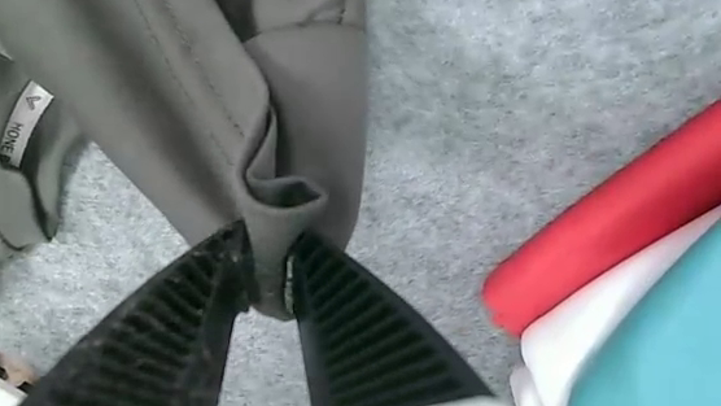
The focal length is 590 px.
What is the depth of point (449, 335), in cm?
22.8
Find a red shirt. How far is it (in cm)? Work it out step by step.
Position in the image: (601, 235)
Endpoints: (593, 190), (637, 252)
Size in pixels = sqrt((637 - 593)**2 + (252 - 190)**2) = 76 px
True size ~ 2.2 cm
Depth = focal length * true size / size in pixels = 590 * 2.2 / 76 = 17.1 cm
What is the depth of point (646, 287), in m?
0.165
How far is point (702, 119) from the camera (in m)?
0.170
